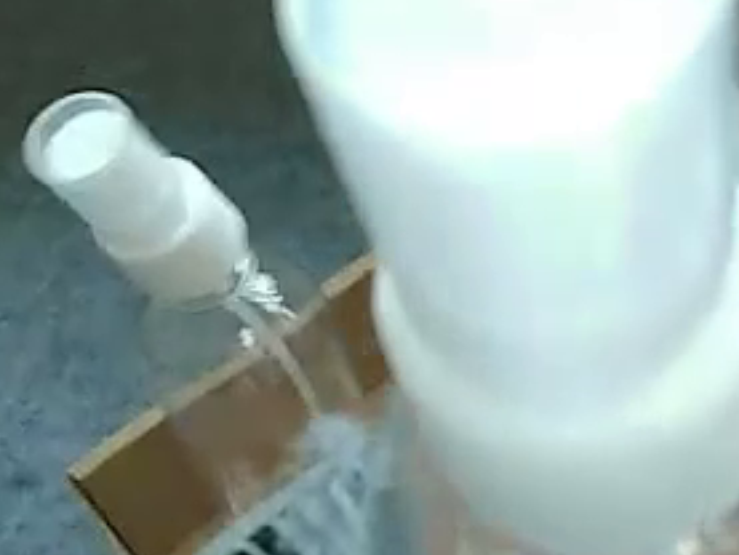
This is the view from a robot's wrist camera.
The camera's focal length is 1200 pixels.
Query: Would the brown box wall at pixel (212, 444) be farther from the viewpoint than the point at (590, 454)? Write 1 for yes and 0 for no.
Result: 1
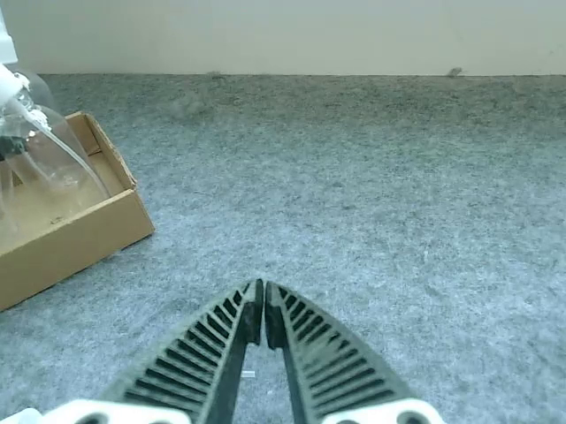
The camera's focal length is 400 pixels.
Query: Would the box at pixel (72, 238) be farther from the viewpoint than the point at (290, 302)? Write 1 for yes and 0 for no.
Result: 1
